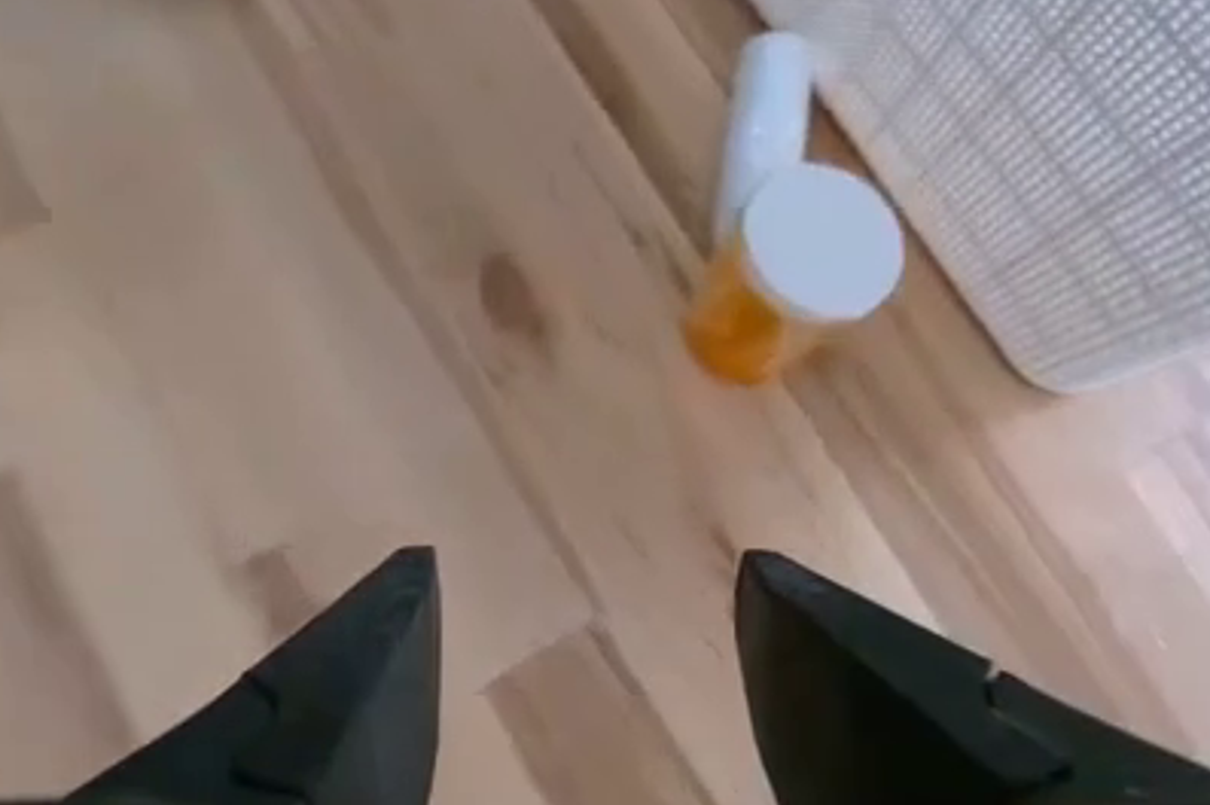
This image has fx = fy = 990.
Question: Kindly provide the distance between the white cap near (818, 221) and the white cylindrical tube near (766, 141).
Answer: I'd say 7.0 cm.

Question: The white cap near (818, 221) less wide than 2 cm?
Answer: no

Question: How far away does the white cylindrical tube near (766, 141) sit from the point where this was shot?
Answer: It's 32.5 cm away.

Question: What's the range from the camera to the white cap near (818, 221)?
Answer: About 26.7 cm.

